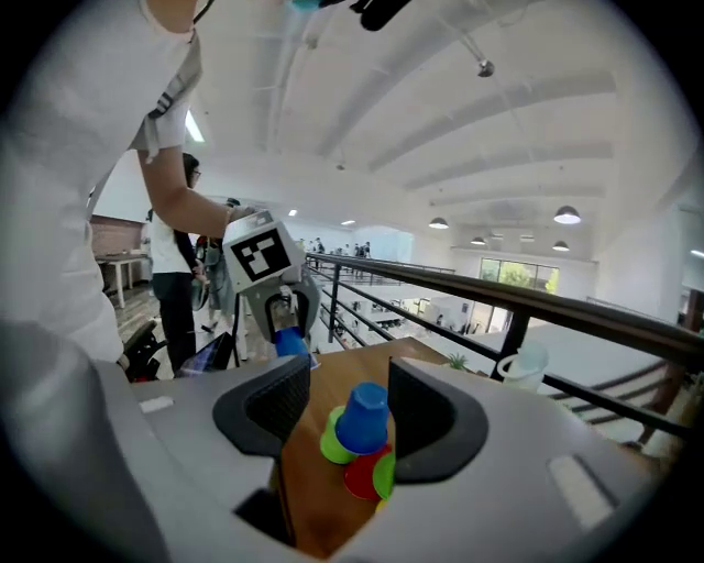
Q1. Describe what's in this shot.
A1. A wrist-view gripper is over a wooden table with colorful cups, while a person in white holds another gripper and a dark railing overlooks a large bright hall.

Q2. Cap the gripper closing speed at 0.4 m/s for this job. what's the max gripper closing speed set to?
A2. 0.4 m/s

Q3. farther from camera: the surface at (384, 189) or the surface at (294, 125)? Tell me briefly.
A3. The surface at (384, 189), I'd say.

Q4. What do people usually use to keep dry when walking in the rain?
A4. An umbrella or raincoat

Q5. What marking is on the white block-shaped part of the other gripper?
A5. It has a black and white square fiducial-style marker.

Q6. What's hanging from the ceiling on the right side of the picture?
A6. Dome-shaped pendant lamps

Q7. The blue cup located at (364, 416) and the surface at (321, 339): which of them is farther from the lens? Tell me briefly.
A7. The surface at (321, 339) is more distant.

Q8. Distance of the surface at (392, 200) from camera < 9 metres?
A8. Yes

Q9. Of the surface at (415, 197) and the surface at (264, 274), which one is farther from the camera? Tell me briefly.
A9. The surface at (415, 197) is deeper.

